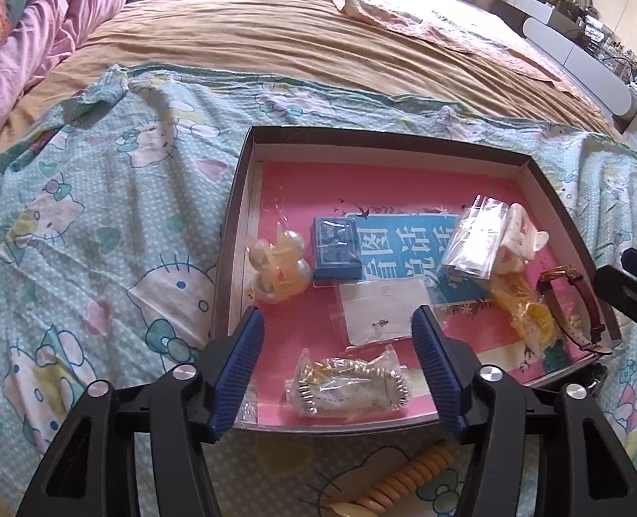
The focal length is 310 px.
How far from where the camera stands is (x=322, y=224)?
8.10 inches

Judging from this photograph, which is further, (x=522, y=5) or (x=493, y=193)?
(x=522, y=5)

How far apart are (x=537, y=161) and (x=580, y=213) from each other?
0.305 ft

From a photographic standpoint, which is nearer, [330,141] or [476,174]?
[330,141]

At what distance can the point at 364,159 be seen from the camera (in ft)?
0.90

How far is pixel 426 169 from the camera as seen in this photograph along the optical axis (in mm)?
286

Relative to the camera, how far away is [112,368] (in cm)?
15.7

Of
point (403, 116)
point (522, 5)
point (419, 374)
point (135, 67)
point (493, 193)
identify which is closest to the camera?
point (419, 374)

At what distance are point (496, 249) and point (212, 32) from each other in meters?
0.62

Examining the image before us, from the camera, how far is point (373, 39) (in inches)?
19.40

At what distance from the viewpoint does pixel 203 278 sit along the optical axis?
7.93 inches

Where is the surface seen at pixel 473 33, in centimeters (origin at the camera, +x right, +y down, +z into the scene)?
(46.5, -68.2, 66.9)

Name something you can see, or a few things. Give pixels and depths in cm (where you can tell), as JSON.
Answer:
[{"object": "tan bedspread", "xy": [286, 34], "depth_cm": 47.1}, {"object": "Hello Kitty sheet", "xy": [85, 230], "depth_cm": 21.5}, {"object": "beige beaded bracelet", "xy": [407, 483]}, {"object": "shallow box", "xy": [389, 137], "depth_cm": 26.2}, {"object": "bagged silver bracelet", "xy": [351, 387]}, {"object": "small bagged earring card", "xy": [380, 312], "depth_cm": 18.7}]

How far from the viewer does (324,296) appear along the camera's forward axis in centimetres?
20.3

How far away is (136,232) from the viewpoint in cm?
21.4

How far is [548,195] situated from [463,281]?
0.16 metres

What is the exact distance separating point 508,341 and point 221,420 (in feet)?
0.69

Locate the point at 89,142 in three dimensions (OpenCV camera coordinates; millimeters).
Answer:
(-276, -132, 276)
